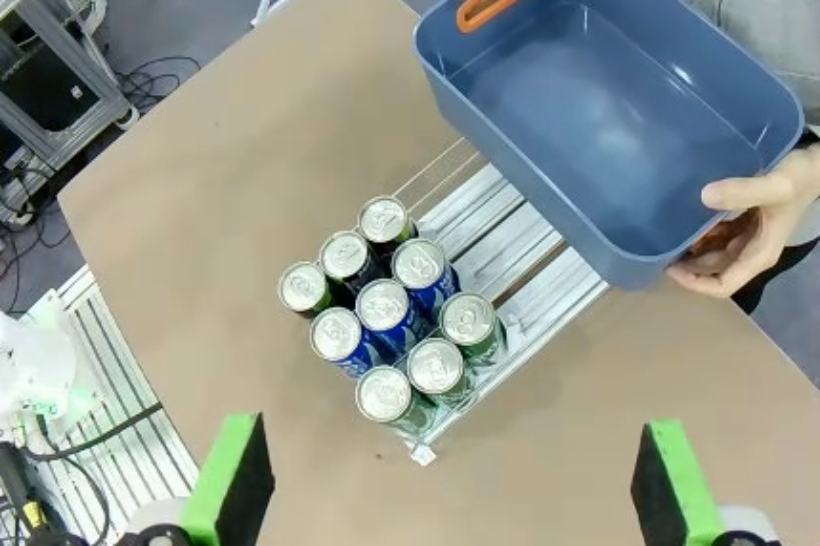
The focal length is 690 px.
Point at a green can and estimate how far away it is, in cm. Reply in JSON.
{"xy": [473, 325], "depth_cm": 62.3}
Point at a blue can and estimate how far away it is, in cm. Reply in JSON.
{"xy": [388, 312], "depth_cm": 64.2}
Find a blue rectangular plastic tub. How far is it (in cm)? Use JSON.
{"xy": [608, 102], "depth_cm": 60.1}
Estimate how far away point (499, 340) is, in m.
0.675
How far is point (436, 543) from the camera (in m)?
0.687
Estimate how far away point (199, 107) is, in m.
0.962
